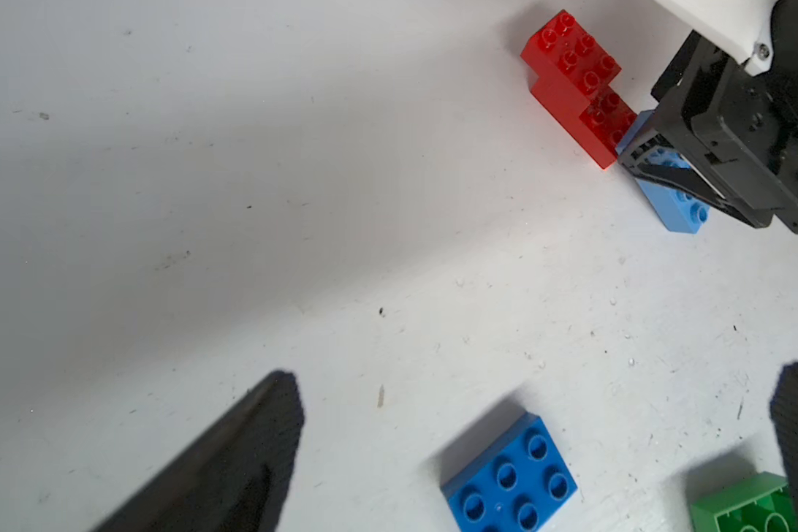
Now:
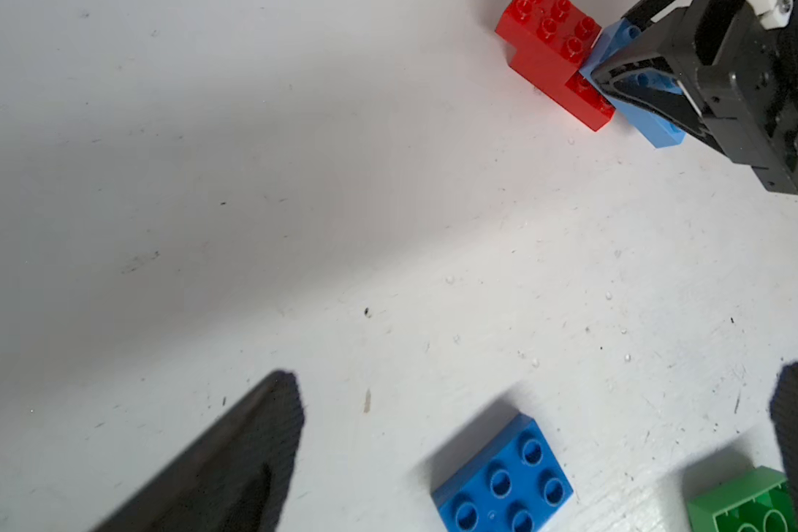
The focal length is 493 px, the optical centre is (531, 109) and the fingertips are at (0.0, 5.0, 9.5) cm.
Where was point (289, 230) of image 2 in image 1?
[309, 234]
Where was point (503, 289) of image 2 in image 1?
[511, 293]
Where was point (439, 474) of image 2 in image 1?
[448, 468]
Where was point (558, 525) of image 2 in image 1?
[563, 522]
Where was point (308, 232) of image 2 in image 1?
[327, 235]
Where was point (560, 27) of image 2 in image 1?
[581, 60]
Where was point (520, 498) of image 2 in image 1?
[526, 492]
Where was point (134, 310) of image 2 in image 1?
[165, 305]
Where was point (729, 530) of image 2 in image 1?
[731, 531]
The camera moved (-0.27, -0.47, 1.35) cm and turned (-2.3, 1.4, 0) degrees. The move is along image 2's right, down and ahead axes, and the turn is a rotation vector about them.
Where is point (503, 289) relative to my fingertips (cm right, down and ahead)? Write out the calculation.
In image 1: (511, 293)
Lens distortion: small
With the camera's turn undone = (511, 293) rotated by (2.3, -1.4, 0) degrees = (499, 271)
Parallax in y = 271 - 289 = -18 px
Pixels from centre = 271 - 109 = 162 px
Depth = (focal length * move down - pixels from centre * move ahead) / parallax = (493 * (-0.47) - 162 * 1.35) / (-18) = (-231.71 - 218.7) / (-18) = -450.41 / (-18) = 25.0 cm
Right of the camera: about -1.4 cm
Down from the camera: about 8.6 cm
From the fingertips = (right, down, depth) - fingertips = (-1.4, 8.6, 25.0) - (0.0, 5.0, 9.5) = (-1.4, 3.6, 15.5) cm
Would closing now pinch that exact spot? no
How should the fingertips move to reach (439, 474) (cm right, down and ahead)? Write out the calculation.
In image 1: (448, 468)
Lens distortion: small
With the camera's turn undone = (448, 468) rotated by (2.3, -1.4, 0) degrees = (438, 440)
Parallax in y = 440 - 474 = -34 px
Pixels from centre = 440 - 109 = 331 px
Depth = (focal length * move down - pixels from centre * move ahead) / parallax = (493 * (-0.47) - 331 * 1.35) / (-34) = (-231.71 - 446.85) / (-34) = -678.56 / (-34) = 20.0 cm
Right of the camera: about -3.8 cm
Down from the camera: about 13.9 cm
From the fingertips = (right, down, depth) - fingertips = (-3.8, 13.9, 20.0) - (0.0, 5.0, 9.5) = (-3.8, 8.9, 10.5) cm
Would closing now pinch that exact spot? no
